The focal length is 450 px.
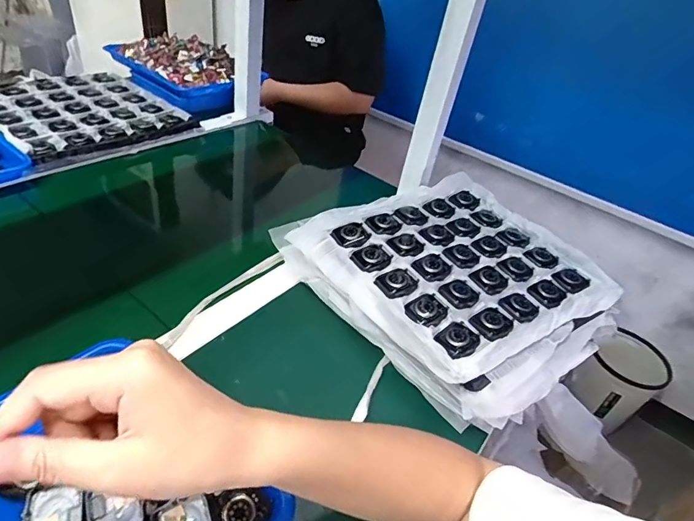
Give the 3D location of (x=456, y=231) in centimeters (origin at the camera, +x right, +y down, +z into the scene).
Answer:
(14.5, -3.9, 59.6)

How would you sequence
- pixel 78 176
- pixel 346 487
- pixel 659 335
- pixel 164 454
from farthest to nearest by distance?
pixel 78 176 > pixel 659 335 > pixel 346 487 > pixel 164 454

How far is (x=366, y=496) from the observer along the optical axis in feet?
0.955

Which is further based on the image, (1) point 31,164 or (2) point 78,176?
(2) point 78,176

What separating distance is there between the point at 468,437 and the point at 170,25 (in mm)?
1596

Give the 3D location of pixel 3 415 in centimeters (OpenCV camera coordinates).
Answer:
(-15.0, 6.7, 19.5)

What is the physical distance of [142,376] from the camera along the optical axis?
0.211 metres

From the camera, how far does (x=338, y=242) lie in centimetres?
55.5

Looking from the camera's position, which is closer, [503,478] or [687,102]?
[503,478]

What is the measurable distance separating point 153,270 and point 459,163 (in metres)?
1.283

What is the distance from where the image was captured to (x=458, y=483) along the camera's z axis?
0.329 m

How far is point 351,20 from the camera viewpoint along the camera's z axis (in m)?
1.082

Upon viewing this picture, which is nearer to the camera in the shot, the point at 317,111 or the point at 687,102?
the point at 687,102

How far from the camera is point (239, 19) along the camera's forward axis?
2.789 feet

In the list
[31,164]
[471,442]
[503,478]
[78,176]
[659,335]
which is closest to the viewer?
[503,478]

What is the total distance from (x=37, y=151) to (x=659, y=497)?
1.551 meters

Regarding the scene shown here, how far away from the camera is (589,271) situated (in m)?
0.553

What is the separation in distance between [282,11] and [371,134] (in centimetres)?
39.0

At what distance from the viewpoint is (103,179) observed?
1838 mm

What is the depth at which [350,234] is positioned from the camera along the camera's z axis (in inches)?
22.11

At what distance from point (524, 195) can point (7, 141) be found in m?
1.028

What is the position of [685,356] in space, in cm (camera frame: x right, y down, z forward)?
(78.5, 22.3, 104.1)

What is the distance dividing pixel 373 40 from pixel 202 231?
107.9cm
